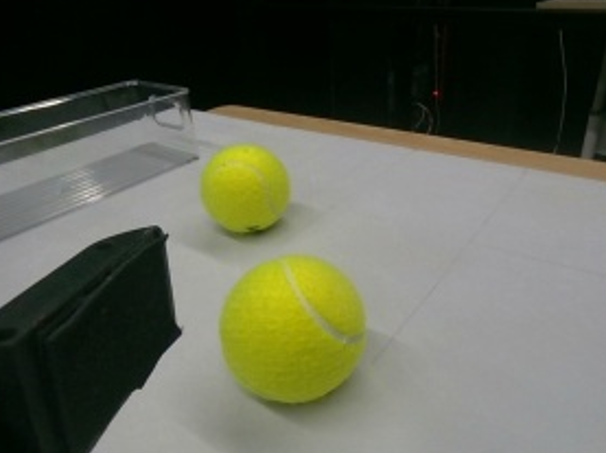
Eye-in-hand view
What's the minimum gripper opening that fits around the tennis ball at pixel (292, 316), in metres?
0.062 metres.
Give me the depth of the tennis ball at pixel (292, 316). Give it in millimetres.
191 millimetres.
